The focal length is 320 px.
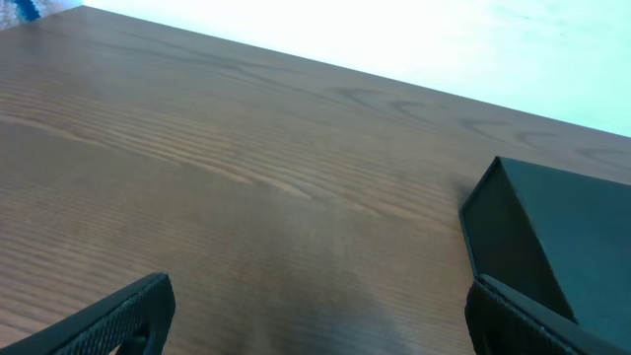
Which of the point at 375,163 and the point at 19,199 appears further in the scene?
the point at 375,163

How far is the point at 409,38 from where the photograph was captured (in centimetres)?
54.8

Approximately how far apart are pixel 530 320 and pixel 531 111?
650mm

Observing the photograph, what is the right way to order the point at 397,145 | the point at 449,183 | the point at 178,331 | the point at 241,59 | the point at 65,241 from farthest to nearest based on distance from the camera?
the point at 241,59, the point at 397,145, the point at 449,183, the point at 65,241, the point at 178,331

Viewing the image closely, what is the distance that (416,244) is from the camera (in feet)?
1.007

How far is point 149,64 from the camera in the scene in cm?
47.6

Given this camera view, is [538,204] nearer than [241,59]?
Yes

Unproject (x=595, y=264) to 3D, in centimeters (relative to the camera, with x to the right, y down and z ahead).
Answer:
(18.6, 5.8, 21.2)

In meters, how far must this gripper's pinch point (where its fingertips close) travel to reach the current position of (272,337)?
0.151

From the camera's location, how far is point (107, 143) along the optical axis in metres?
0.335

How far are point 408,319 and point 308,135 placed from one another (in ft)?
0.800

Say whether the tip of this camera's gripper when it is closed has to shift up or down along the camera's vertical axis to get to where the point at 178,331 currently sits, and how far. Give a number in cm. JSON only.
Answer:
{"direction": "down", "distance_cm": 7.0}

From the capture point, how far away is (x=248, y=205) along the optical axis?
0.307 meters

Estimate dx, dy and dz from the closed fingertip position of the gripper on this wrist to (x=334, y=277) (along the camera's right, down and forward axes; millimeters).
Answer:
(15, 49, 170)

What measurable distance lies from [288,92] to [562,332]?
1.514ft

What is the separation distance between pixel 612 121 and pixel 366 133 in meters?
0.496

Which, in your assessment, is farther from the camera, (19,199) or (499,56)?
(499,56)

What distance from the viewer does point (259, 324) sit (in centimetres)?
22.7

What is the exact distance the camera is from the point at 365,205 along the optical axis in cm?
33.4

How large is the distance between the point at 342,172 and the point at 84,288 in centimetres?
25.5

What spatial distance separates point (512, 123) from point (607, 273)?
39.2 cm

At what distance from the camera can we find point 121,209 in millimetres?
278

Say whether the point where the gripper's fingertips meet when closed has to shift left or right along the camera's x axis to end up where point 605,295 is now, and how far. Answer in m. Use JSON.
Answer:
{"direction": "right", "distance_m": 0.178}

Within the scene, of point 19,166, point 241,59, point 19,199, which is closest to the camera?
point 19,199

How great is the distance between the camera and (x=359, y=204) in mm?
332

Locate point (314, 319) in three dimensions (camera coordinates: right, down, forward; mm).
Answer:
(-3, 104, 237)

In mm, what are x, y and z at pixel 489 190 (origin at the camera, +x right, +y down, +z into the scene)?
(161, 12, 299)
